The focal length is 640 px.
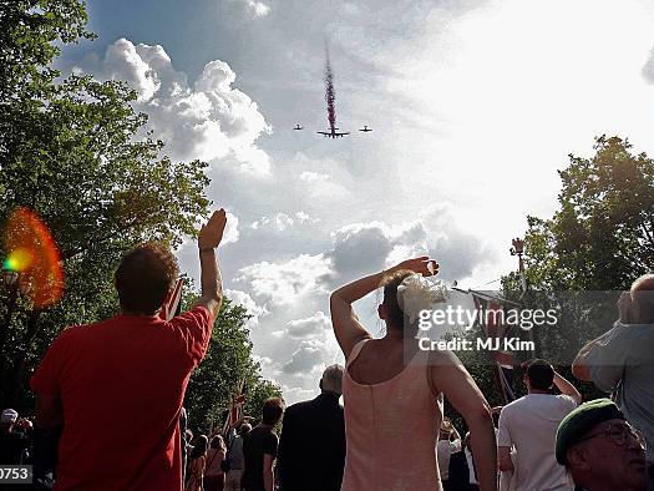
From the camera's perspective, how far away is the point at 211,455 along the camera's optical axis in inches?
510

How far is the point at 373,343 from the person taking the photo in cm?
333

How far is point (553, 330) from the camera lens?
44115 millimetres

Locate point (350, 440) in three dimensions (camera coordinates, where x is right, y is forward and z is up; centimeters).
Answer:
(12, 328, -100)

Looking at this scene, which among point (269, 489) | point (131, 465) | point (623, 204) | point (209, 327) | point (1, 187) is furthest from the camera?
point (623, 204)

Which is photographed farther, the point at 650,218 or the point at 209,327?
the point at 650,218

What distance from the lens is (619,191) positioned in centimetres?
3371

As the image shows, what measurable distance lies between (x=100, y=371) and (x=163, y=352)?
267mm

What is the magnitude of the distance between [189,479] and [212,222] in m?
10.00

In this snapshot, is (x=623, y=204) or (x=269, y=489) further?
(x=623, y=204)

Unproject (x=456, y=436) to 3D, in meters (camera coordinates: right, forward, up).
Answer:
(2.52, 12.37, -3.72)

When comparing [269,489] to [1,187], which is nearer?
[269,489]

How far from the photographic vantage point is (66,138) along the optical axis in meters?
18.6

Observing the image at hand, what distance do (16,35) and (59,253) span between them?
11404mm

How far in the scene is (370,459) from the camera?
310cm

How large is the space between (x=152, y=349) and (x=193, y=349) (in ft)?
0.70

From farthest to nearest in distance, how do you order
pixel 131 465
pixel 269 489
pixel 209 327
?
pixel 269 489, pixel 209 327, pixel 131 465

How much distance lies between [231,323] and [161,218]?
40.3m

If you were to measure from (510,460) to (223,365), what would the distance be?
62656mm

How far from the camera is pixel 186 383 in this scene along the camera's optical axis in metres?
2.90

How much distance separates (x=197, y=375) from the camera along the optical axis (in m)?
59.5

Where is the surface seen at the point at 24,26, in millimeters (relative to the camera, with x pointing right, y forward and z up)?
(-7952, 16837, 5744)

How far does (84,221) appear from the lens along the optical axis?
26.0m
